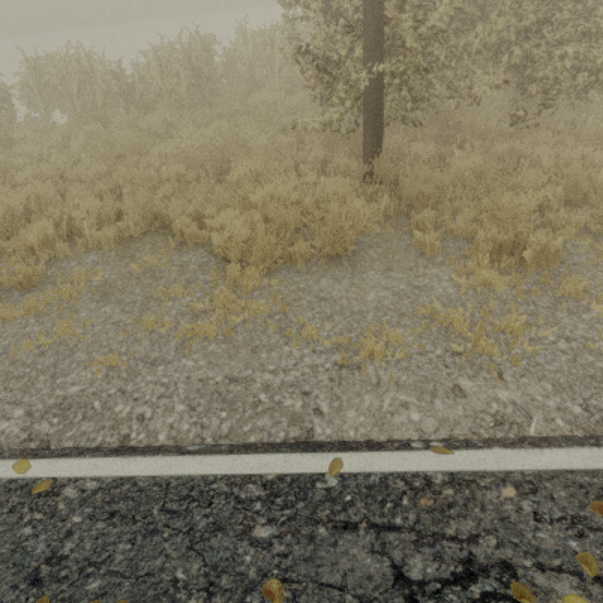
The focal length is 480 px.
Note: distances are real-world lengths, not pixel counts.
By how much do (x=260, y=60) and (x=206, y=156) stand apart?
463cm

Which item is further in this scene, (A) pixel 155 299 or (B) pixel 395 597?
(A) pixel 155 299

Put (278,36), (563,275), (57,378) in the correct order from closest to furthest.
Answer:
(57,378), (563,275), (278,36)

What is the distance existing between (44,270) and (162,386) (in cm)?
284

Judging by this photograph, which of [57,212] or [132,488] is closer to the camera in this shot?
[132,488]

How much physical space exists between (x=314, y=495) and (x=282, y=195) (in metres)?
4.05

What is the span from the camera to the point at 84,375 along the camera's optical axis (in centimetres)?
450

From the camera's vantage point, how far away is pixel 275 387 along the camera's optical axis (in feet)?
14.2

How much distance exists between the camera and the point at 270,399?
13.8 feet

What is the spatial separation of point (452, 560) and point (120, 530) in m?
2.03

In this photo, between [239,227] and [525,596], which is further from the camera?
[239,227]

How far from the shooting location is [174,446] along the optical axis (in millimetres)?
3796

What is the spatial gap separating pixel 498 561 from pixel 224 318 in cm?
308

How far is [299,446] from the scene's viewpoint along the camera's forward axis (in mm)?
3746

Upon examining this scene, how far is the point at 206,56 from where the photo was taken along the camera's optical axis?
36.2 feet

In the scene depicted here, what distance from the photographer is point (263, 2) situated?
31179 mm

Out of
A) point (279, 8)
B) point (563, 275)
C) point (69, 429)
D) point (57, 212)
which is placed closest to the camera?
point (69, 429)

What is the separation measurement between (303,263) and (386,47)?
12.1ft

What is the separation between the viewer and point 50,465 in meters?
3.57

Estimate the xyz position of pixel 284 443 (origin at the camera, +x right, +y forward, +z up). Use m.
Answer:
(-0.16, 3.81, -1.07)

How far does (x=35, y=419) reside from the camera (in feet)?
13.4

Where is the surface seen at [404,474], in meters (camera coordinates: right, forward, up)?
(0.66, 3.49, -1.15)

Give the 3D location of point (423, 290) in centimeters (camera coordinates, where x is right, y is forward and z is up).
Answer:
(125, 531, 14)
